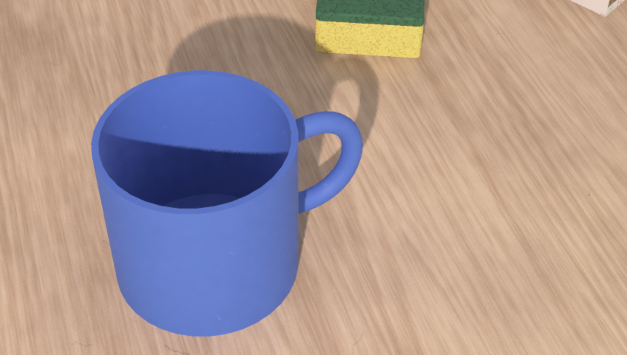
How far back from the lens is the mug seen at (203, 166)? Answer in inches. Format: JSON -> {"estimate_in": 19.7}
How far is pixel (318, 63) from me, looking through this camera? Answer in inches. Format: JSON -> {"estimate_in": 23.3}
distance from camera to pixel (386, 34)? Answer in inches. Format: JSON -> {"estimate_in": 23.0}
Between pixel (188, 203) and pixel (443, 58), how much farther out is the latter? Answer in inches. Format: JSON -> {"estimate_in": 3.4}
